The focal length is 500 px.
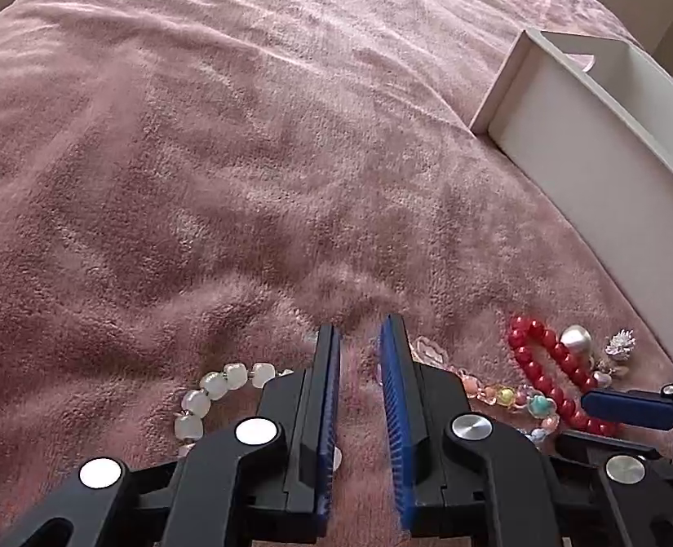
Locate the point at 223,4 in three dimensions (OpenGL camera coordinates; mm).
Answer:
(-91, 208, -345)

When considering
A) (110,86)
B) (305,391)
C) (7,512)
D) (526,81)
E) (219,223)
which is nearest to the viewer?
(305,391)

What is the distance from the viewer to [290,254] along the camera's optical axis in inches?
9.23

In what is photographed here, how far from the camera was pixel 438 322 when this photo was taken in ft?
0.798

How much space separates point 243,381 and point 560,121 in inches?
10.87

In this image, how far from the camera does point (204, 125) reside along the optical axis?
0.260 metres

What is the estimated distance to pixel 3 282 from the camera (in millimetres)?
164

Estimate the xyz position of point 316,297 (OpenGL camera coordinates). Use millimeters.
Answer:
(-9, -11, -227)

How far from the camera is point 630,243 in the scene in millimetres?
299

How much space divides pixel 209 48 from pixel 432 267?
0.201m

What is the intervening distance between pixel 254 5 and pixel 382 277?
26.4cm

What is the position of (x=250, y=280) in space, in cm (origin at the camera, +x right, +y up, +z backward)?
(-3.8, -0.3, -21.9)

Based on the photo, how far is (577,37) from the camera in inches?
13.41

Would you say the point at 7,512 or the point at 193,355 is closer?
the point at 7,512

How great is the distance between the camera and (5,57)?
0.241 meters

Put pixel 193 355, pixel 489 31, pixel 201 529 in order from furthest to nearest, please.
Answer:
1. pixel 489 31
2. pixel 193 355
3. pixel 201 529

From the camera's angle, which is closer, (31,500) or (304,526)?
(304,526)

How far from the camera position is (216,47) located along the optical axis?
0.986 feet

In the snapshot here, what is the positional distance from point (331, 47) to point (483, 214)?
0.178 metres

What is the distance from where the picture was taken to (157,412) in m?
0.169

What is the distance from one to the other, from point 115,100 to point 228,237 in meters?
0.106

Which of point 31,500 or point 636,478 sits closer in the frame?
point 636,478

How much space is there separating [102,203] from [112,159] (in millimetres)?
28
